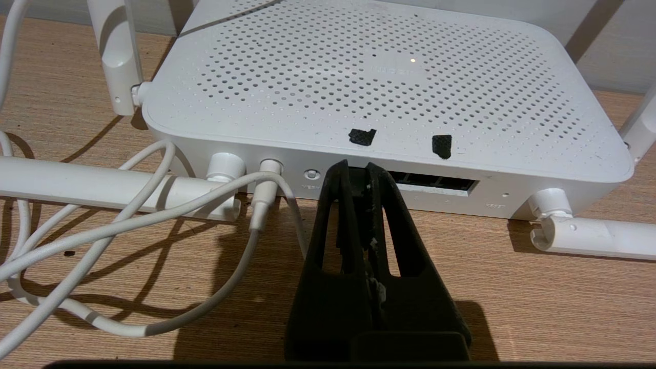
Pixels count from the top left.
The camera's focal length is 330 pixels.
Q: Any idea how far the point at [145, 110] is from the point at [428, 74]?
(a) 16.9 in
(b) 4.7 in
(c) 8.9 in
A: (b) 4.7 in
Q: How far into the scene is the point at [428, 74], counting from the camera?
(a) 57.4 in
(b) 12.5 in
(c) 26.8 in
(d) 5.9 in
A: (d) 5.9 in
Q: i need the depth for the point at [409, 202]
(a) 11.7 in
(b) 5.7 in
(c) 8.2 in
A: (b) 5.7 in
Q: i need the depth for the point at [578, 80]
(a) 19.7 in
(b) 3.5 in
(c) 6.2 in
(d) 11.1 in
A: (c) 6.2 in
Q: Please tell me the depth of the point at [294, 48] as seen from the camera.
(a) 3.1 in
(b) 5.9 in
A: (b) 5.9 in
